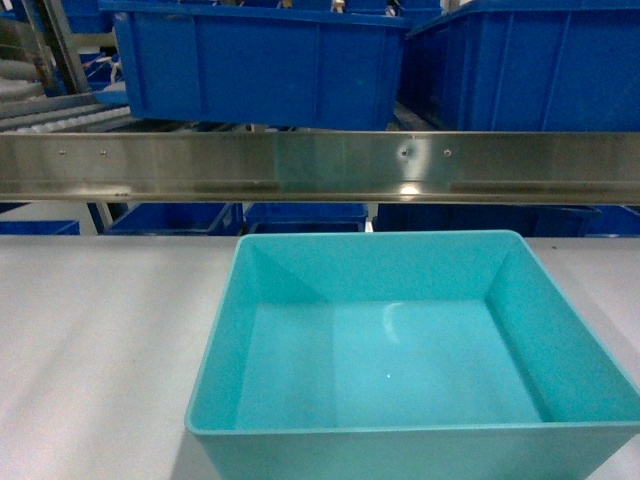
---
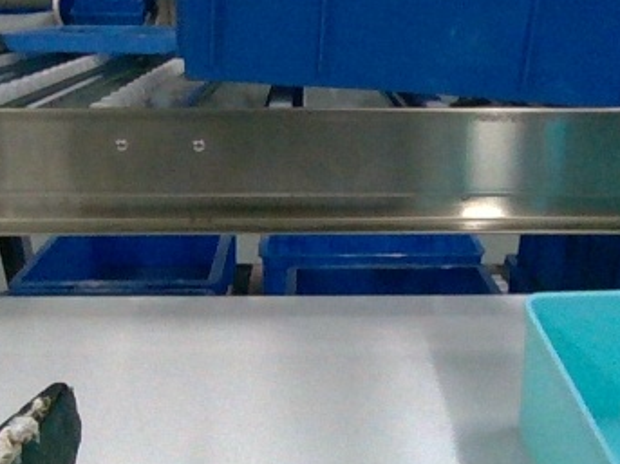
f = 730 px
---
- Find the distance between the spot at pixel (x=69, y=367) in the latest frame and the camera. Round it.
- 0.55 m
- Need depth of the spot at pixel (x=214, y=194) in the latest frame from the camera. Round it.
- 0.56 m
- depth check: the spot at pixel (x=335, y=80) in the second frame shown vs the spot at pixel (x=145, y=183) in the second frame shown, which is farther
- The spot at pixel (x=335, y=80) in the second frame shown
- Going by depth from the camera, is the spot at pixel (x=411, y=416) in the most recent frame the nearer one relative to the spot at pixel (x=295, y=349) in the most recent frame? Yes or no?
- Yes
